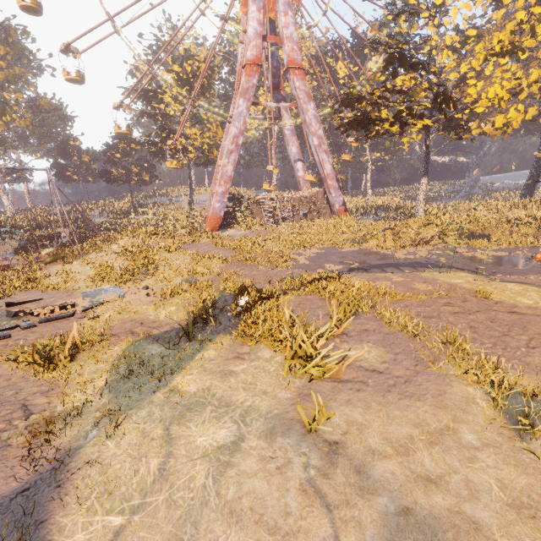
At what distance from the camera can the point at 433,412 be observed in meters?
4.85

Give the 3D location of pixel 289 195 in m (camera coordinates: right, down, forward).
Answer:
(2.20, -8.67, 31.34)

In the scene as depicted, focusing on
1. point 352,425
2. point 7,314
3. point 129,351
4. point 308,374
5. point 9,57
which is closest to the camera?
point 352,425

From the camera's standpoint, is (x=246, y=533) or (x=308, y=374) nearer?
(x=246, y=533)

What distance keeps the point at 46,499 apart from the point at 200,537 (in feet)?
7.13

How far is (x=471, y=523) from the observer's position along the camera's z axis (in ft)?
10.7

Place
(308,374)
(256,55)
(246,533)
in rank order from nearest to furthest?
1. (246,533)
2. (308,374)
3. (256,55)

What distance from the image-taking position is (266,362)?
639 centimetres

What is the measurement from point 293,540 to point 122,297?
33.0 ft

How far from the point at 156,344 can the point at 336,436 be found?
510 centimetres

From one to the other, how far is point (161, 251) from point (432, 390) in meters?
16.4

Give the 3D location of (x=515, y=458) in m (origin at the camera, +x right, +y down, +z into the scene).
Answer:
(3.63, 2.79, 4.01)

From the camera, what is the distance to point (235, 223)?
29.5 metres

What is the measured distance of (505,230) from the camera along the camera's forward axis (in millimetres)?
21328

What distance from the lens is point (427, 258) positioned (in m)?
16.7

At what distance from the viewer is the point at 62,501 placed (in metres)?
3.58

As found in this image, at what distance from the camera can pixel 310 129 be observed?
92.0 ft

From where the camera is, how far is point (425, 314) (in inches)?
330

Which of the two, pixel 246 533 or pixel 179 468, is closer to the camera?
pixel 246 533

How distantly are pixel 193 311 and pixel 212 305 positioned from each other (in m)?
0.65

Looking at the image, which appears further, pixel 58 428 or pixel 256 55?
pixel 256 55

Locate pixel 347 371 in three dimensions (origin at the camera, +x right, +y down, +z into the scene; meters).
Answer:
(1.68, 2.22, 5.95)

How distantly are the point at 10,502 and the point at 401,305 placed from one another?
32.0 ft
